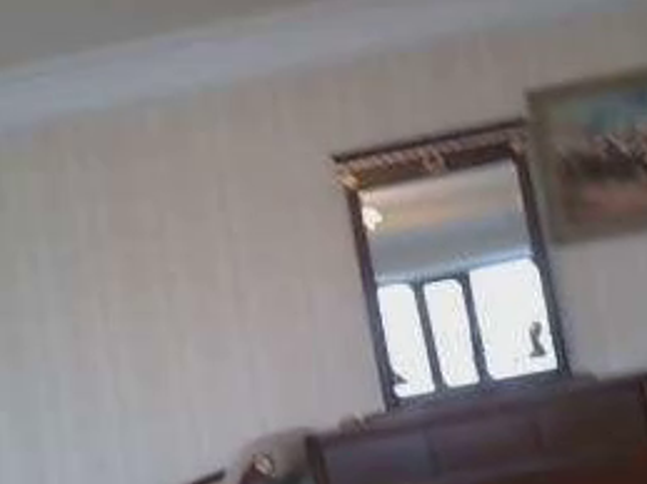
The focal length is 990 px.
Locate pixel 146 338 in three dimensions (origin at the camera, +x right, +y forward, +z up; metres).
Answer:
(-0.677, 3.854, -0.374)

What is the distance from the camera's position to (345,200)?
3.818 metres

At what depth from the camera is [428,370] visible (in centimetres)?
368.5

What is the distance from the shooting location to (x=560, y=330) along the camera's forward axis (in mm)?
3645

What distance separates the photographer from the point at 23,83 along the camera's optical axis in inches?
157.95

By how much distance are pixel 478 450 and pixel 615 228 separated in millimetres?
1034

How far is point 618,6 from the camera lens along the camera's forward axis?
3.771m

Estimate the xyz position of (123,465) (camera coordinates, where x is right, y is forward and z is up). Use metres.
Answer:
(-0.757, 3.791, -0.853)

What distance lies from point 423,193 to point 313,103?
1.829ft

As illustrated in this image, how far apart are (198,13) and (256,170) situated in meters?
0.614

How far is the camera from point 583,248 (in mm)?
3663

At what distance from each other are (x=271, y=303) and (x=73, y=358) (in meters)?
0.783

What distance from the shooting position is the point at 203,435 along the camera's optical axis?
12.388 ft

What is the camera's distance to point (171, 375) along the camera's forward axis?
3.823 meters

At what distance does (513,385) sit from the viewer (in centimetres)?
362.7

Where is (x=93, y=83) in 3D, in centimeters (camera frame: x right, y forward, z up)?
(-88.9, 399.9, 61.1)

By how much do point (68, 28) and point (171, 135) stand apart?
0.540 metres

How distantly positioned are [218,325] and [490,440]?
116.8 cm
